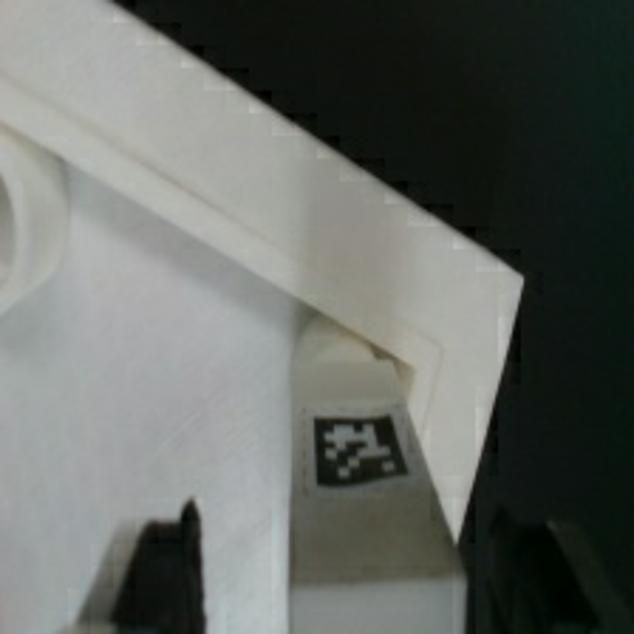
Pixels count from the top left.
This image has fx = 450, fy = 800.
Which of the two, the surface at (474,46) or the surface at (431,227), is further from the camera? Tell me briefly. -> Looks like the surface at (474,46).
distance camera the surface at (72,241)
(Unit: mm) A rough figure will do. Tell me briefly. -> Estimated at 158 millimeters.
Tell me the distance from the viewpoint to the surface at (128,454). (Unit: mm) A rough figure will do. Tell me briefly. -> Depth: 171 millimeters.
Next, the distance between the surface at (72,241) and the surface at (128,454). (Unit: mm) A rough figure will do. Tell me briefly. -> About 48 millimeters, straight-line.
